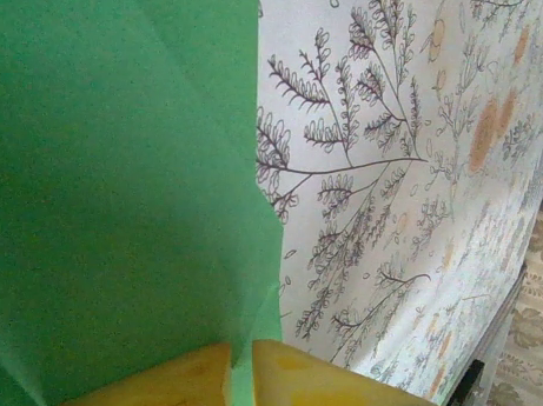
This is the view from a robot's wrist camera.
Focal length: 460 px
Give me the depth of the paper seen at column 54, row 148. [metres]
0.057
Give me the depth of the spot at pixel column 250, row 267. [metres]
0.095
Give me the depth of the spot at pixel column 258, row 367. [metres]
0.078
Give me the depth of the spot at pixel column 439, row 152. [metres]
0.194
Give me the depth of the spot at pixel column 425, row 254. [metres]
0.223
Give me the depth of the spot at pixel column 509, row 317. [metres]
0.652
